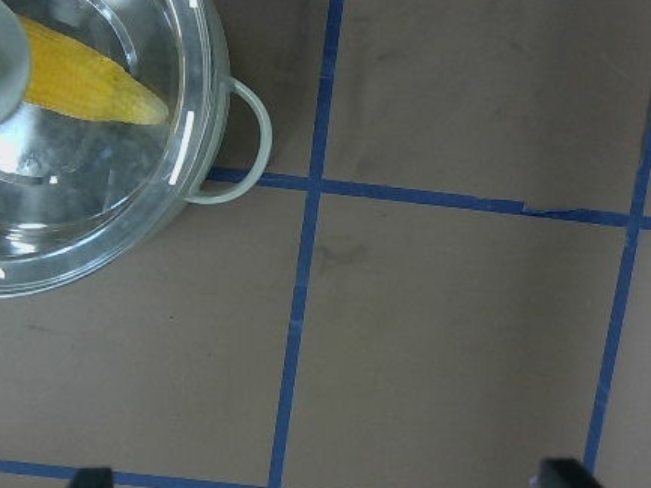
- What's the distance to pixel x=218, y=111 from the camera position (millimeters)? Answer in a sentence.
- The distance between the camera and pixel x=218, y=111 comes out to 372 millimeters.
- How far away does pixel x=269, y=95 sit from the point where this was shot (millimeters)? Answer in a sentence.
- In camera coordinates, pixel x=269, y=95 has a depth of 490 millimeters.
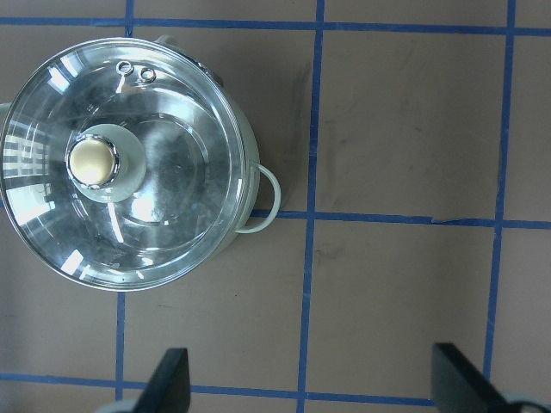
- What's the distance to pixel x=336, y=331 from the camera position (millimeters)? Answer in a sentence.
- The distance between the camera and pixel x=336, y=331 comes out to 521 millimeters.
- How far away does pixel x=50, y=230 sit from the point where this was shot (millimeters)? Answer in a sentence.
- In camera coordinates, pixel x=50, y=230 has a depth of 404 millimeters.
